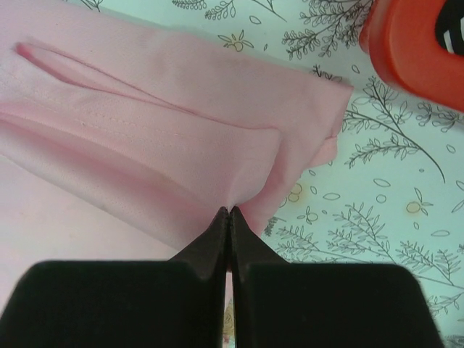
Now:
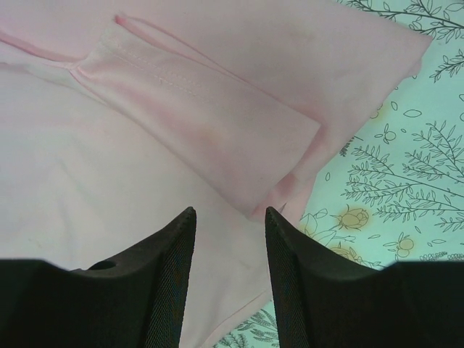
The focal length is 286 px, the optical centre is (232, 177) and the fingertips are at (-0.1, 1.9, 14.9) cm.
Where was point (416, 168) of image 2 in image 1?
[340, 244]
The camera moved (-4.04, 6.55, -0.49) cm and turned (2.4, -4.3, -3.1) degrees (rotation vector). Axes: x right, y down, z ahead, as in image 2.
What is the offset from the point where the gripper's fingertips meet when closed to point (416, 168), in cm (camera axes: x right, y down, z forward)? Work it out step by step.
Same point in image 1: (340, 244)
Lens distortion: small
With the camera's turn undone = (340, 244) rotated by (-2.4, 4.3, 3.1) degrees = (362, 266)
Parallax in y = 266 - 168 = 98 px
Pixels from centre = 266 - 177 = 89 px
Depth = (focal length * move down - pixels from centre * move ahead) / parallax = (286 * 6.55 - 89 * (-0.49)) / 98 = (1873.3 - (-43.61)) / 98 = 1916.91 / 98 = 19.6 cm
Right of the camera ~ 12.8 cm
Down from the camera ~ -0.6 cm
From the fingertips = (right, down, depth) - fingertips = (12.8, -0.6, 19.6) - (-0.1, 1.9, 14.9) = (12.9, -2.5, 4.7) cm
Between the fingers? no
